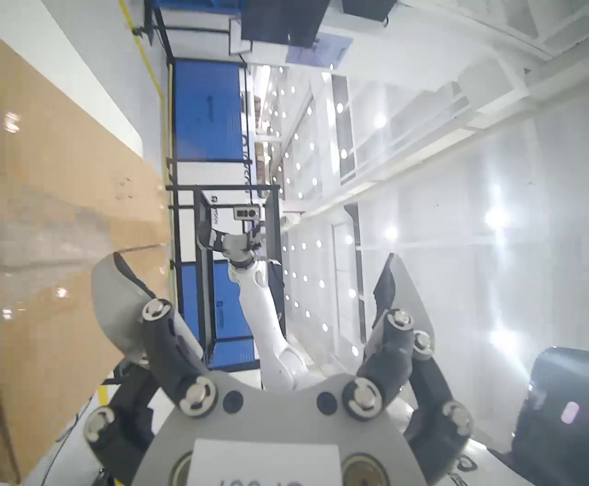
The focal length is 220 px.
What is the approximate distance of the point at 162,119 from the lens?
280.6 cm

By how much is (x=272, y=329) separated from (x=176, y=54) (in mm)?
4019

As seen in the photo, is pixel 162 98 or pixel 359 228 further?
pixel 359 228

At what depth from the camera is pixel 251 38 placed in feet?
7.36

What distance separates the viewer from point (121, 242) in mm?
230

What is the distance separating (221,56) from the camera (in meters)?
3.04

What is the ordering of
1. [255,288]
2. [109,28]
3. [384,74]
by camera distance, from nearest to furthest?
1. [255,288]
2. [109,28]
3. [384,74]

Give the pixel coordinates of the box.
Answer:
[56,207]

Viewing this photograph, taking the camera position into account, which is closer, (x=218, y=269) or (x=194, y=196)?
(x=194, y=196)

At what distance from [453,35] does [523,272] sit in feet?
12.60

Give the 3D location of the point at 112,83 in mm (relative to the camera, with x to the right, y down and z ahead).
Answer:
(-1318, -1279, 1604)

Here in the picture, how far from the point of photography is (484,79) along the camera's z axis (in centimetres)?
343.7

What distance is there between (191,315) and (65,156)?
3137mm

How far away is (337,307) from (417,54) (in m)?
5.21

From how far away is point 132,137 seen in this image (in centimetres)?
61.3

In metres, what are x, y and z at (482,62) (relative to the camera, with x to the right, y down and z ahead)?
(3.511, -3.216, 3.418)

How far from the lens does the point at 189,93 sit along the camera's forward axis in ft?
9.90

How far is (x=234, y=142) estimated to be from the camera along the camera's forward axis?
3163mm
